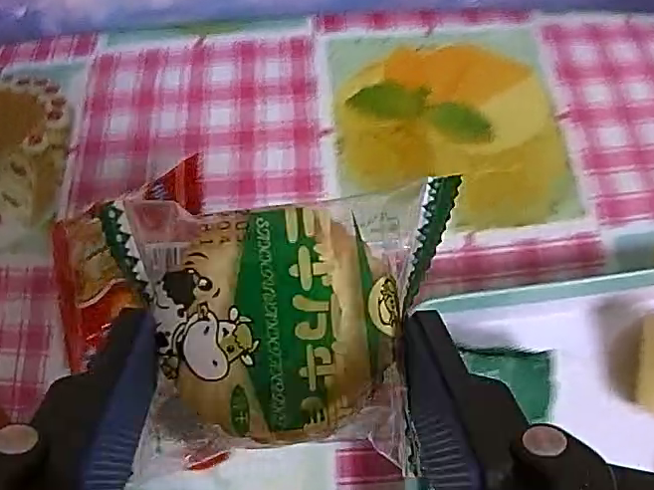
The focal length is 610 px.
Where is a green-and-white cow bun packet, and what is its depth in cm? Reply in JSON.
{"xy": [280, 311], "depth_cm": 11.5}
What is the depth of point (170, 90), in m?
0.32
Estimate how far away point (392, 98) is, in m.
0.30
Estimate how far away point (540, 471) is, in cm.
6.6
